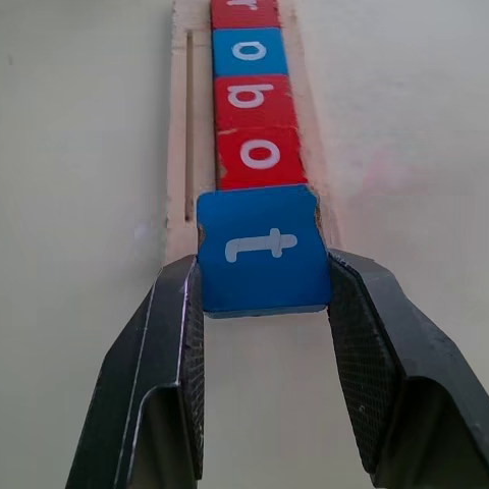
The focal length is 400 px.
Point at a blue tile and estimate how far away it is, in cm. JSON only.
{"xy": [245, 51], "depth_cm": 17.5}
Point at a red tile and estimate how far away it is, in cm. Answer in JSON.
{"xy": [230, 14], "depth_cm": 18.7}
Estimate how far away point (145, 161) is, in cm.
15.9
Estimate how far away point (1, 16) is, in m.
0.208
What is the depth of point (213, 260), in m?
0.100
